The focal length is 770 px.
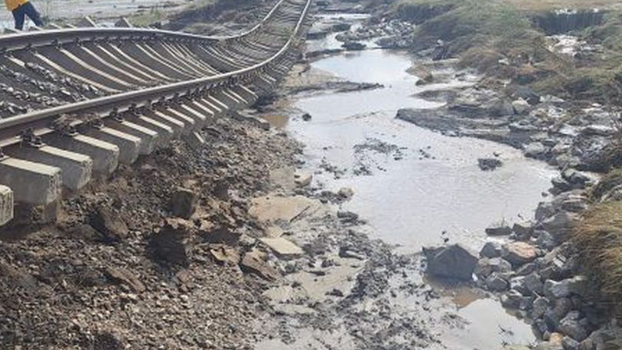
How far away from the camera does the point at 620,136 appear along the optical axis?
11.4 m

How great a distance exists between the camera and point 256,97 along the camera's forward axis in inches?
571

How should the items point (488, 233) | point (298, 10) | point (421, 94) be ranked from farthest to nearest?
point (298, 10)
point (421, 94)
point (488, 233)

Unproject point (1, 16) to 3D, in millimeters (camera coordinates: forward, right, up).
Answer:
(45833, -19086, 9781)

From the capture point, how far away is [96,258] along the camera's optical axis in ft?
18.6

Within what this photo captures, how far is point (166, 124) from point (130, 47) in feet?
16.3

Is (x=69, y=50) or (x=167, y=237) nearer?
(x=167, y=237)

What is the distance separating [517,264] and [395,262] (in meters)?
1.18

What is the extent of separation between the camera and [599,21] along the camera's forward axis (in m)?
23.0

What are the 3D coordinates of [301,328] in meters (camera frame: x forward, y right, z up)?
(6.38, -0.08, -1.25)

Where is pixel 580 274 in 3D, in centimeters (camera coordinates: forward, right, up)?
(688, 231, -85)

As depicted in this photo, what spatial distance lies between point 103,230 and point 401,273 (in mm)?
3110

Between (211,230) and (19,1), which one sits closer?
(211,230)

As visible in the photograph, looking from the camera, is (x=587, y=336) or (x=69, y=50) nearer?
(x=587, y=336)

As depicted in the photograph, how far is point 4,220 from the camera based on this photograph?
4.31 m

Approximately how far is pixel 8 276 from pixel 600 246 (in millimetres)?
4827

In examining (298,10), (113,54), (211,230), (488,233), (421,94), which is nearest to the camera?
(211,230)

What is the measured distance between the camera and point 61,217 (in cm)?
582

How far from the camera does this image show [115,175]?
702 cm

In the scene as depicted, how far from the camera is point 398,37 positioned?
2860cm

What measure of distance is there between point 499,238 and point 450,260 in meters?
1.38

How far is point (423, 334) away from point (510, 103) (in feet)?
32.0

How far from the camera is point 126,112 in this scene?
746cm
